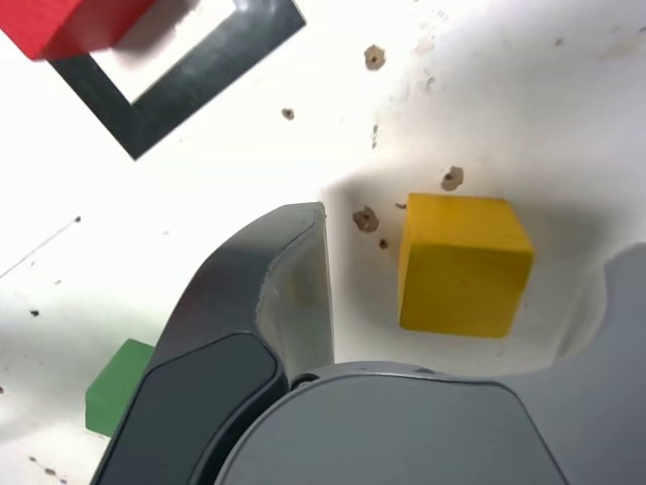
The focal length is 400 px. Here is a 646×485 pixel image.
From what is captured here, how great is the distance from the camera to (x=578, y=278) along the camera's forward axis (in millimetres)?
171

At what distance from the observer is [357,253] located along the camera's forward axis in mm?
183

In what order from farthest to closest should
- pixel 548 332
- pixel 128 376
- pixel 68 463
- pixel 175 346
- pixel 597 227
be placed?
1. pixel 68 463
2. pixel 128 376
3. pixel 548 332
4. pixel 597 227
5. pixel 175 346

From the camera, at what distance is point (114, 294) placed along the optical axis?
0.738 ft

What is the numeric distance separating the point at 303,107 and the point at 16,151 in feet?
0.46

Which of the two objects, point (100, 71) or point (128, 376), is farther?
point (128, 376)

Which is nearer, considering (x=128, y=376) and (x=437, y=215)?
(x=437, y=215)

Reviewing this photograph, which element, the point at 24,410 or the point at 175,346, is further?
the point at 24,410

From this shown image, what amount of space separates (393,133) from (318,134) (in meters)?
0.03

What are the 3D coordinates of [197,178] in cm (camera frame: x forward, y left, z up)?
(17.7, 5.5, 2.9)

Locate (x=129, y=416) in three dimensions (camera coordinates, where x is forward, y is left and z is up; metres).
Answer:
(0.065, 0.032, -0.029)

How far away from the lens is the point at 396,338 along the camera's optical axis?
8.15 inches

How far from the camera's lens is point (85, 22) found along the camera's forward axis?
0.397 ft

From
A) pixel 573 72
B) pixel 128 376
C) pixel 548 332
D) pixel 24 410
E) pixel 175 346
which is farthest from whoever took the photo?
pixel 24 410

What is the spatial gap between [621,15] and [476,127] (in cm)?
5.1

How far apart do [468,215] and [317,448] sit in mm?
109

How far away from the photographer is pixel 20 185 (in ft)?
0.64

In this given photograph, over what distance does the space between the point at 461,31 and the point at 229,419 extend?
0.447 ft

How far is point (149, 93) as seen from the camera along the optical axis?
160 mm

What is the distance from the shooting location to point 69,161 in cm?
18.3

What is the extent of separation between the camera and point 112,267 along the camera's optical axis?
0.21 meters

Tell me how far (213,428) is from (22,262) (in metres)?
0.22

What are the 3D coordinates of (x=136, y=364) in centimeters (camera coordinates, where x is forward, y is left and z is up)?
(23.1, 10.8, -7.1)
